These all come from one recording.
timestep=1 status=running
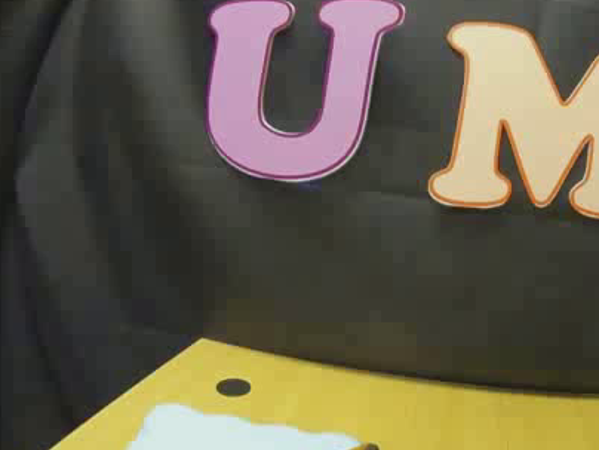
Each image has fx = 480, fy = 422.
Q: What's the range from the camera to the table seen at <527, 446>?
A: around 49 cm
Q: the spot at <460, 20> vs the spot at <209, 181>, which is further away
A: the spot at <209, 181>
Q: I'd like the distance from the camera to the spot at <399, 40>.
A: around 62 cm
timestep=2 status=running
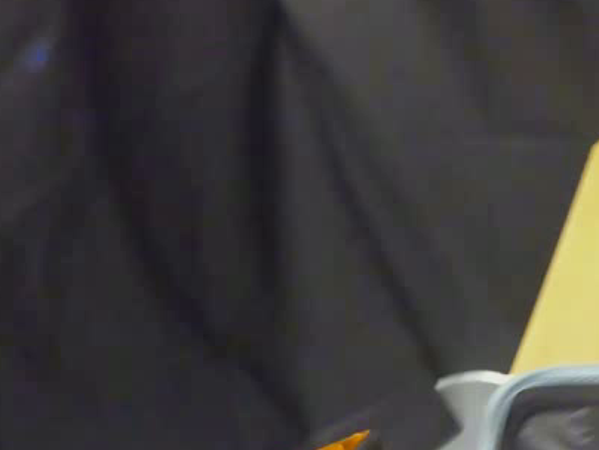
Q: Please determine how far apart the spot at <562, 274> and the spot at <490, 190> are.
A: around 30 cm
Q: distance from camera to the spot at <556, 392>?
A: around 25 cm
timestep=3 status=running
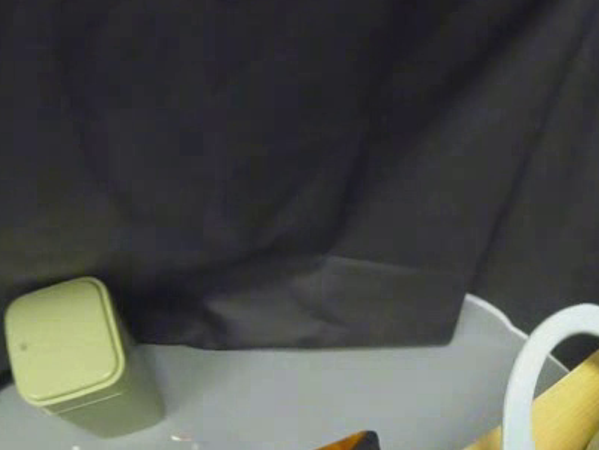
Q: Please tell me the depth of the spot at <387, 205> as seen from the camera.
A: around 76 cm
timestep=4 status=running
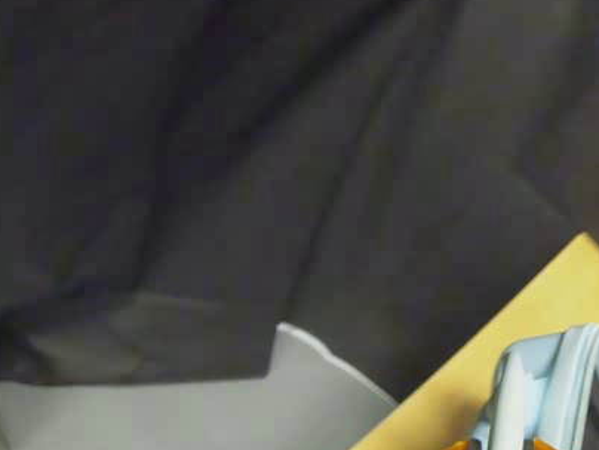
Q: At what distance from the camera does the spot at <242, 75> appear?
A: around 55 cm
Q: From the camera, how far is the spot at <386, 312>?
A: around 94 cm
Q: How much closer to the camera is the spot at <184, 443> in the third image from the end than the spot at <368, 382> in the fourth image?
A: 48 cm
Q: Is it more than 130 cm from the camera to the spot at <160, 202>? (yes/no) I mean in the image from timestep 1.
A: no
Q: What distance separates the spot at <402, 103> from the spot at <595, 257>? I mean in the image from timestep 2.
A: around 35 cm
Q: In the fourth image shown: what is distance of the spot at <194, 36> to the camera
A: around 46 cm
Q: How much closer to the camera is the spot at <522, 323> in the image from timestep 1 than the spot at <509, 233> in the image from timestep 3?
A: 25 cm
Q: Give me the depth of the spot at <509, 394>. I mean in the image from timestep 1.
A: around 62 cm
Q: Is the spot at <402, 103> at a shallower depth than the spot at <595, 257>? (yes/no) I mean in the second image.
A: no
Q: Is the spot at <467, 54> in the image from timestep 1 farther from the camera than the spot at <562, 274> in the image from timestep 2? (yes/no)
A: yes
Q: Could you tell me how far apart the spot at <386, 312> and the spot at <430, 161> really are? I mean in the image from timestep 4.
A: around 39 cm
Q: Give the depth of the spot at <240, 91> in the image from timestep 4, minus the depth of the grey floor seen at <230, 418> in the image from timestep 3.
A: -33 cm
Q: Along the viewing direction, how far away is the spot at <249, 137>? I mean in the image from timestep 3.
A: around 58 cm
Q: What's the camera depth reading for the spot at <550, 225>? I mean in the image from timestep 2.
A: around 66 cm
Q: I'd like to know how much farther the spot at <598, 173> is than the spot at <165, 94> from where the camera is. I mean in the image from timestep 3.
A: around 18 cm
